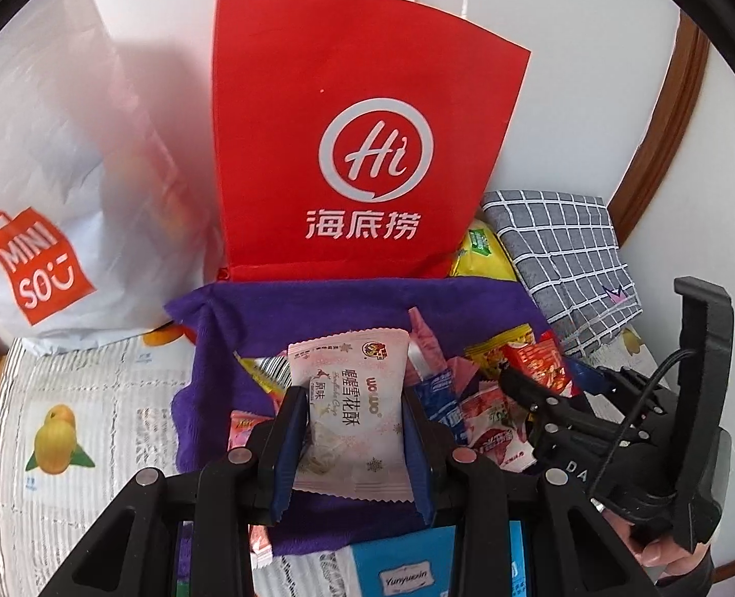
relative depth the spot at (231,198) wrt the pale pink snowflake-print snack packet at (351,411)	9 cm
camera proximity the spot at (550,415) vs the spot at (524,197)	The spot at (550,415)
farther from viewpoint the spot at (144,350) vs the spot at (240,151)	The spot at (144,350)
the spot at (538,385) camera range	16 cm
the pale pink snowflake-print snack packet at (351,411) distance from the spot at (524,197)	39 cm
3D distance between the spot at (373,417) and the spot at (240,151)	18 cm
real distance the spot at (231,198) to the spot at (550,415)	24 cm
